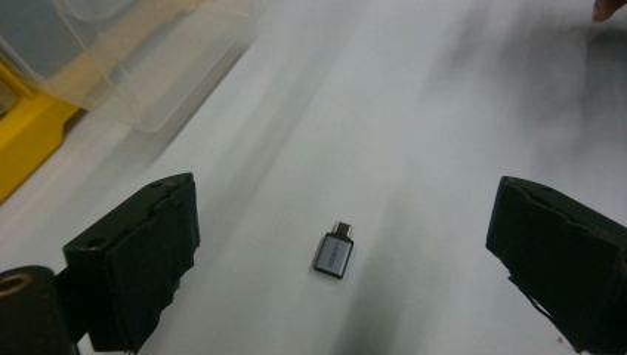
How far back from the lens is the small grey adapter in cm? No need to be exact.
15
